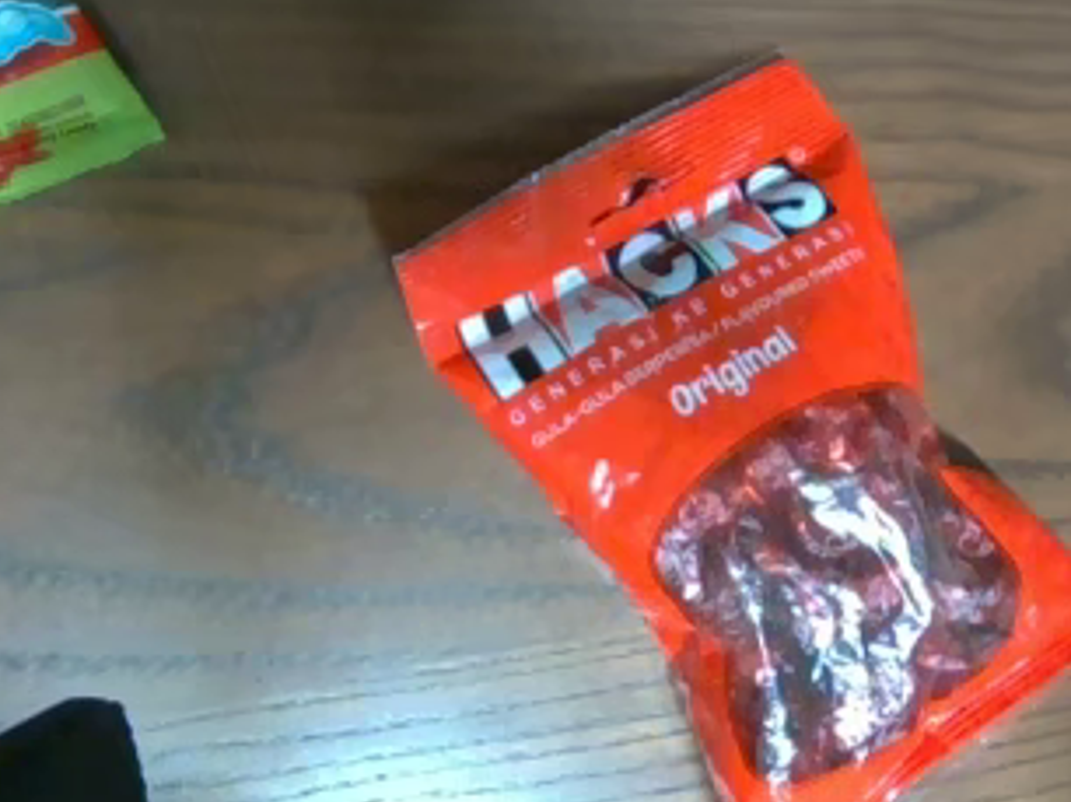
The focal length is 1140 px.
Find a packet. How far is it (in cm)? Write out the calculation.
Pixel: (656, 306)
Edge pixels: (582, 151), (944, 759)
Size in pixels = √((944 - 582)² + (759 - 151)²) = 708 px
Actual size ≈ 15.9 cm
Distance = focal length × actual size / size in pixels = 1140 × 15.9 / 708 = 25.6 cm
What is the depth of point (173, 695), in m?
0.235
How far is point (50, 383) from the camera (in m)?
0.230
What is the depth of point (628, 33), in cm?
27.0
